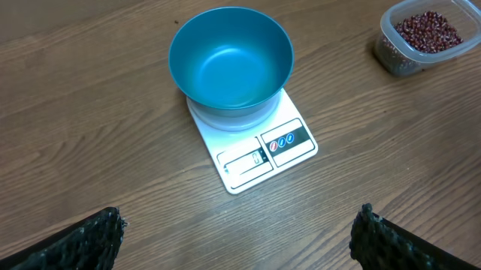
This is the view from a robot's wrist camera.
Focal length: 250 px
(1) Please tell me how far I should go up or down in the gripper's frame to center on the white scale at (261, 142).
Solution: 99 mm down.
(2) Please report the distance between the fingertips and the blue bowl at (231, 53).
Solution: 345 mm.
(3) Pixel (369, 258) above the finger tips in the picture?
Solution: No.
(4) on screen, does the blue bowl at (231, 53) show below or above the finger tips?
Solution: Above.
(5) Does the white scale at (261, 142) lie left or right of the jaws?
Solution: Right.
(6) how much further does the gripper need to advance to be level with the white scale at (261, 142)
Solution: 253 mm.
